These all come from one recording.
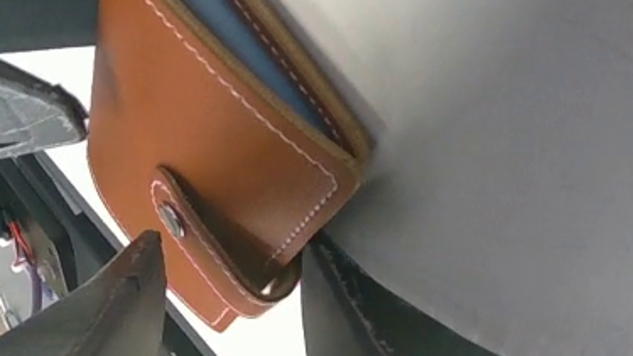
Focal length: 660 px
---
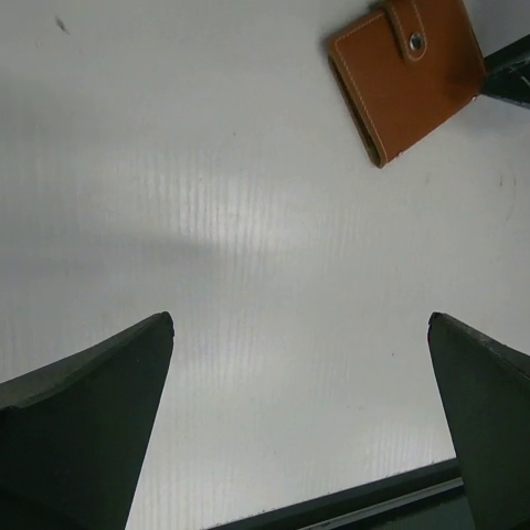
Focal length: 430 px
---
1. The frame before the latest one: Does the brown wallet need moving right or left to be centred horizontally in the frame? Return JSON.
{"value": "right"}
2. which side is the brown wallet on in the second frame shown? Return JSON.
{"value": "right"}
